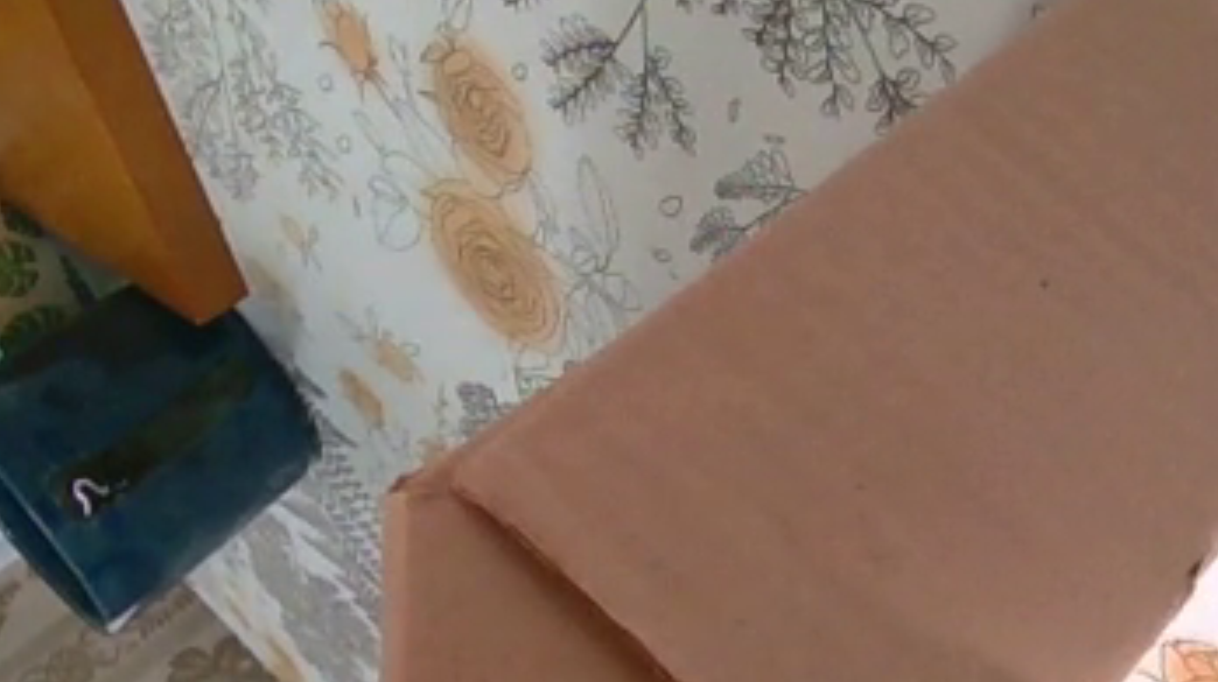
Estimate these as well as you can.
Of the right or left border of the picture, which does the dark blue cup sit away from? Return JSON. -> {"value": "right"}
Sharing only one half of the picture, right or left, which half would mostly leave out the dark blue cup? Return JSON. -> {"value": "right"}
